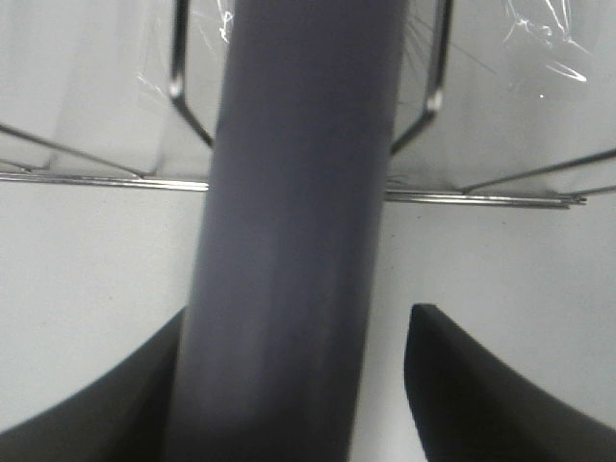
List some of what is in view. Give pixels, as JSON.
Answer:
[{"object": "brush handle", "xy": [289, 241]}]

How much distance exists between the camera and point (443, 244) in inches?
6.75

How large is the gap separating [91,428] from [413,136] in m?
0.135

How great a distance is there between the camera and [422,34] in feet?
0.548

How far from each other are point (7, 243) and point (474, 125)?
0.170 metres

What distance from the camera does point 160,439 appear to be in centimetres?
8.2

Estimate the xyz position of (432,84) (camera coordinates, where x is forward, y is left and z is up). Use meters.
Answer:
(0.169, -0.043, 0.045)

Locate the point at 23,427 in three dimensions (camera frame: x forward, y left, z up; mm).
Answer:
(68, 40, -30)

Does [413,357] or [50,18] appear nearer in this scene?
[413,357]

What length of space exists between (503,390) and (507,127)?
0.114 meters

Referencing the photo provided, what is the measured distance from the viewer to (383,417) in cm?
17.4

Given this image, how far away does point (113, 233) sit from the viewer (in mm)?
172

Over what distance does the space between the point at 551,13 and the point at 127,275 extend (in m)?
0.174

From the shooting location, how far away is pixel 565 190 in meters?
0.171

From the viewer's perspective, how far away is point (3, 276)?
173 millimetres

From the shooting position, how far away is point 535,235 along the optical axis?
0.563 feet

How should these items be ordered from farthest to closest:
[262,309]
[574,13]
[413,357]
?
1. [574,13]
2. [413,357]
3. [262,309]

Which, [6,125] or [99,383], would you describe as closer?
[99,383]
